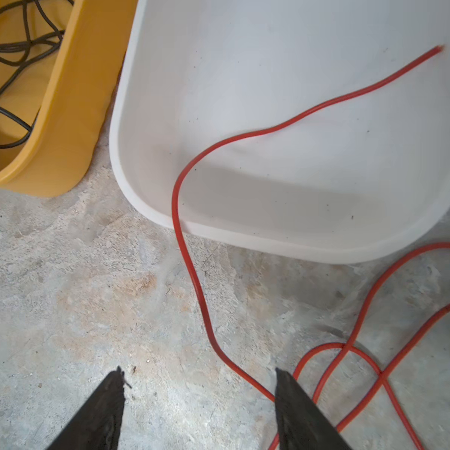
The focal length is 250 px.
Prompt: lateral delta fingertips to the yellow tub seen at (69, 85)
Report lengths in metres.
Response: 0.079m to the left

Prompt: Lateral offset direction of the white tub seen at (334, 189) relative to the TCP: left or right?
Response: right

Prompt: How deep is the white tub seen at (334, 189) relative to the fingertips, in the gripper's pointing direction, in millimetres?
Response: 105mm

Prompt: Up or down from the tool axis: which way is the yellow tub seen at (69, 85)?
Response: up

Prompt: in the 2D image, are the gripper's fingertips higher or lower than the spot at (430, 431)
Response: higher

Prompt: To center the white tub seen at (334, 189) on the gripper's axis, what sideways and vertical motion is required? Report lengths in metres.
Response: 0.095m to the right / 0.040m up

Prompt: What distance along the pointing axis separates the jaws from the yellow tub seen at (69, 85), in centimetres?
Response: 12.5cm

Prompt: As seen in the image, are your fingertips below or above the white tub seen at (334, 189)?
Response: below

